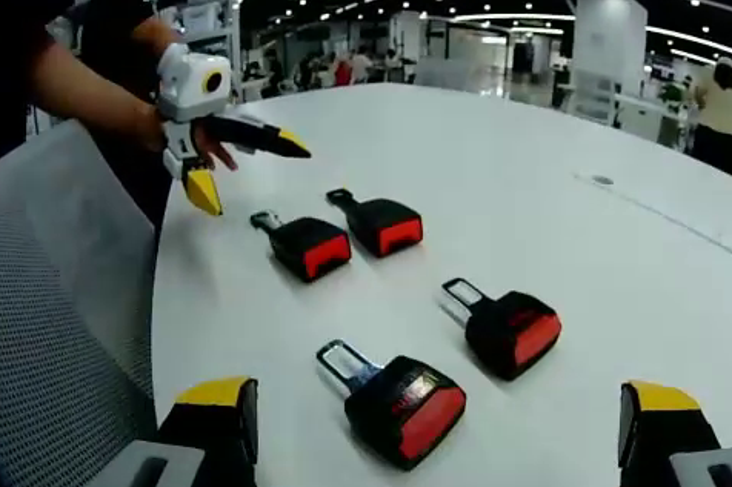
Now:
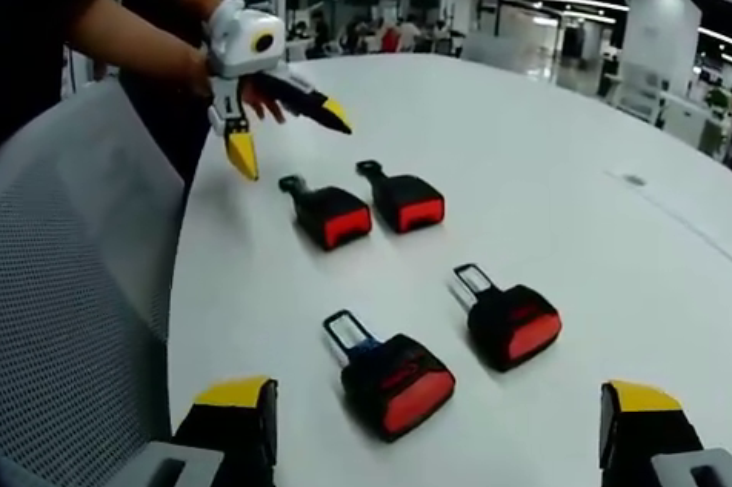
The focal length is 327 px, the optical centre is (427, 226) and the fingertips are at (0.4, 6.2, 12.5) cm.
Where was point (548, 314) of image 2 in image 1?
[546, 316]
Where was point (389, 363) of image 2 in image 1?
[394, 387]
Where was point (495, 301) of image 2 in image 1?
[490, 311]
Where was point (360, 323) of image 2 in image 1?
[355, 351]
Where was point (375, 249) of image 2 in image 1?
[358, 276]
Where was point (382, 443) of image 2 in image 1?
[399, 471]
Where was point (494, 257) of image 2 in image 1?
[479, 269]
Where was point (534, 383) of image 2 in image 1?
[543, 387]
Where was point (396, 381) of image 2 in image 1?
[406, 405]
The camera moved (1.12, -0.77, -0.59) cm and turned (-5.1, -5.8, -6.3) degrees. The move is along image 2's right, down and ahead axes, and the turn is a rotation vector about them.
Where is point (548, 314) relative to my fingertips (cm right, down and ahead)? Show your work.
Same point in image 1: (546, 316)
Lens distortion: small
Without the rotation = (546, 316) rotated by (5.1, 5.8, 6.3) degrees = (572, 303)
Disparity in x = 572 - 548 = 24 px
Pixels from centre = 572 - 427 = 145 px
Depth = (focal length × move right - pixels from centre × move ahead) / disparity = (327 × 1.12 - 145 × (-0.59)) / 24 = (366.24 - (-85.55)) / 24 = 451.79 / 24 = 18.8 cm
Right of the camera ≈ 7.5 cm
Down from the camera ≈ 5.5 cm
From the fingertips = (right, down, depth) - fingertips = (7.5, 5.5, 18.8) - (0.4, 6.2, 12.5) = (7.1, -0.7, 6.3) cm
Would the fingertips close on that exact spot? no
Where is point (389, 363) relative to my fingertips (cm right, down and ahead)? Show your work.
Same point in image 1: (394, 387)
Lens distortion: too large to triangulate
Depth by eye ≈ 15.8 cm
Right of the camera ≈ -1.9 cm
Down from the camera ≈ 7.1 cm
From the fingertips = (right, down, depth) - fingertips = (-1.9, 7.1, 15.8) - (0.4, 6.2, 12.5) = (-2.3, 0.9, 3.3) cm
Would the fingertips close on that exact spot? no
